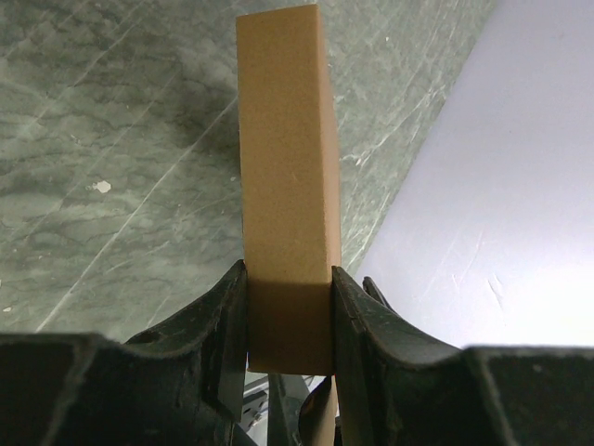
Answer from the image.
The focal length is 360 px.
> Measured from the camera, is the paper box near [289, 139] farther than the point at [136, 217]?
No.
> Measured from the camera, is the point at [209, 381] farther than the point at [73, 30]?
No.
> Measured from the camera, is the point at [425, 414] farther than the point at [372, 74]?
No.
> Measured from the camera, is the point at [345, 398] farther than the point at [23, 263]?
No.
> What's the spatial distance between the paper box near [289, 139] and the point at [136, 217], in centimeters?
Around 14.0 cm.
